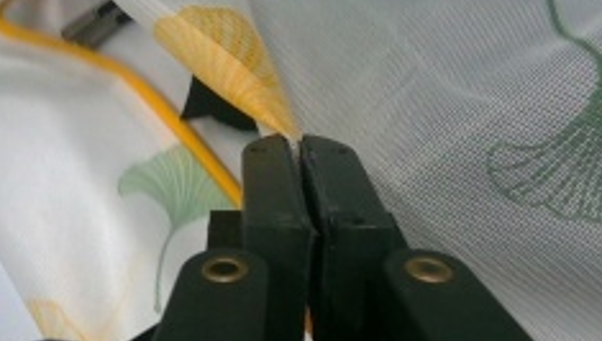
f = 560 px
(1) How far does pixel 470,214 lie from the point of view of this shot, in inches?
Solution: ~7.6in.
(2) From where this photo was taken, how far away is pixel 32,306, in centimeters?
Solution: ~19.3cm.
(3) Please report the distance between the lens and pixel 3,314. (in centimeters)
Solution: ~19.2cm.
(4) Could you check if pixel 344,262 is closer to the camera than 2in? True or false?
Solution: False.
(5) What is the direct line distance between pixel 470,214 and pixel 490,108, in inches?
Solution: ~1.5in.
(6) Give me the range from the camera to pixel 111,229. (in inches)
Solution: ~7.9in.
